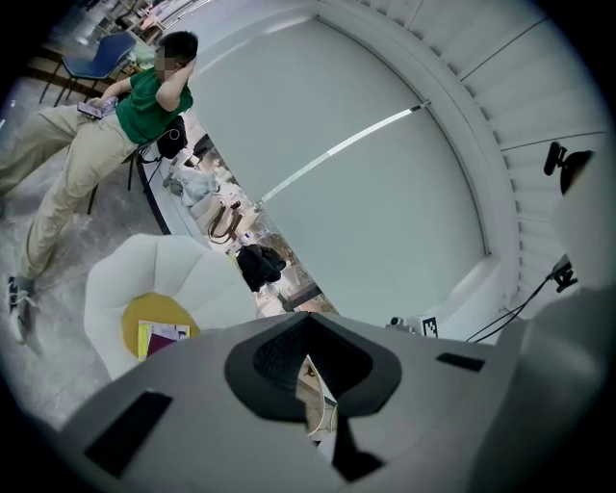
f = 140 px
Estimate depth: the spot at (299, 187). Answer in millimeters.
984 mm from the camera.
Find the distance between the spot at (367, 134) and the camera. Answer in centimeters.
89.0 cm, roughly.
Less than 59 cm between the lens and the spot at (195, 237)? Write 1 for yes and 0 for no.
0
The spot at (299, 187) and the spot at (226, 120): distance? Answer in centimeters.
approx 87.0 cm
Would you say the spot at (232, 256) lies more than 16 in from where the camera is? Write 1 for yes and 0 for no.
1
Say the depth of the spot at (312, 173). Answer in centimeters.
Maybe 96.4 cm.
